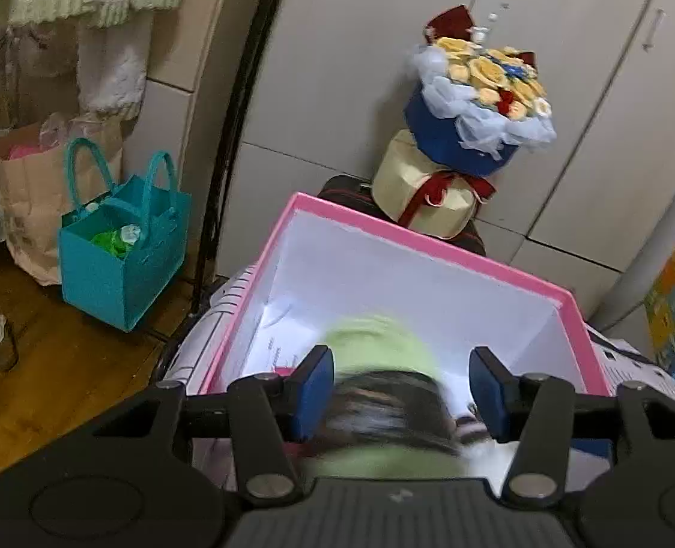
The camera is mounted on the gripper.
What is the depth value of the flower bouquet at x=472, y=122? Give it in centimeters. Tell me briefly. Looks like 59.9 cm.
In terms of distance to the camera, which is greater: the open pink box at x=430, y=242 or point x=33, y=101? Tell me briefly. I think point x=33, y=101.
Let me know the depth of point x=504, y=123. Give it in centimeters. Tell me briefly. 60.2 cm or so.
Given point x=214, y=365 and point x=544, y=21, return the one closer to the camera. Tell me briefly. It looks like point x=214, y=365 is nearer.
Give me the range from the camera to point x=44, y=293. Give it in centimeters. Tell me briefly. Roughly 103.1 cm.
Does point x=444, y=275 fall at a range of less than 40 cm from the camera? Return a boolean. True
